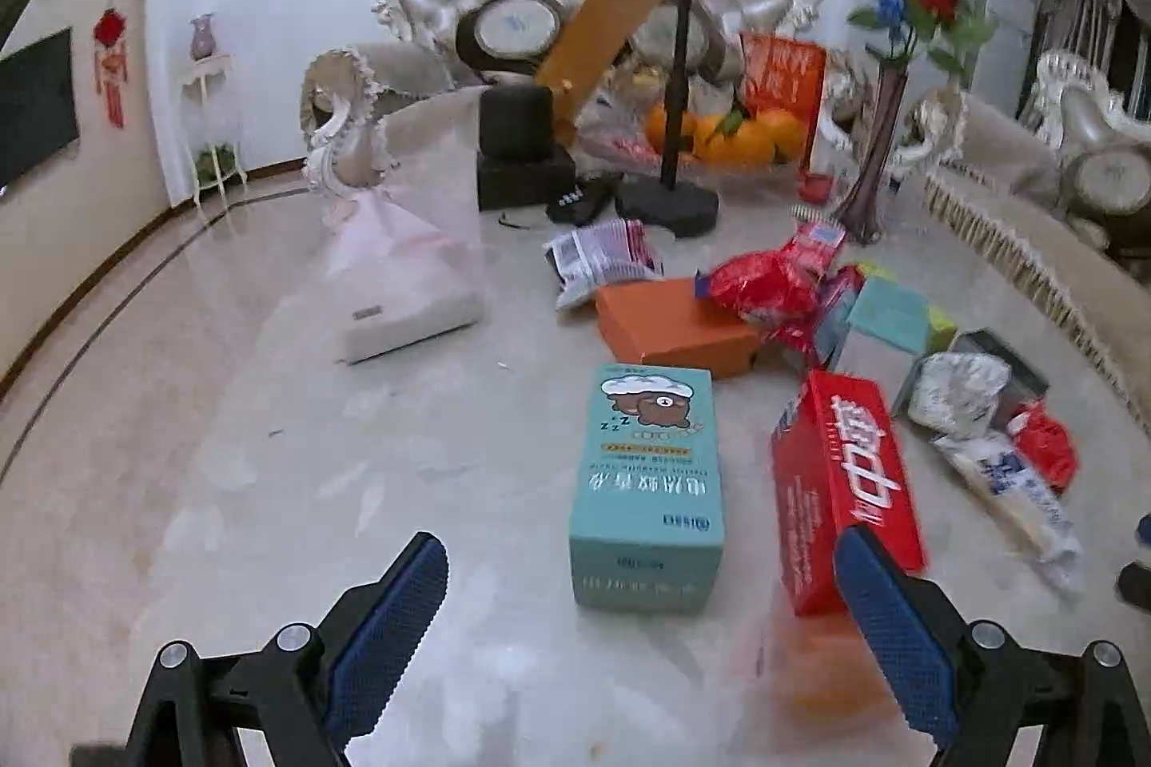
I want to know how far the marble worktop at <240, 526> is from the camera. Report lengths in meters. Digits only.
0.168

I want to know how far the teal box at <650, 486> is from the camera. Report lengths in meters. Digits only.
0.152

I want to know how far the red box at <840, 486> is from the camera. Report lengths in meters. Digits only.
0.158

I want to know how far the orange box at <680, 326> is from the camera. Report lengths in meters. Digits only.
0.258

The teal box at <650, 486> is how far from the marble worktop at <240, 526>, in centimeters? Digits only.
19.3

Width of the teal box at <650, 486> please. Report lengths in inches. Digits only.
1.8

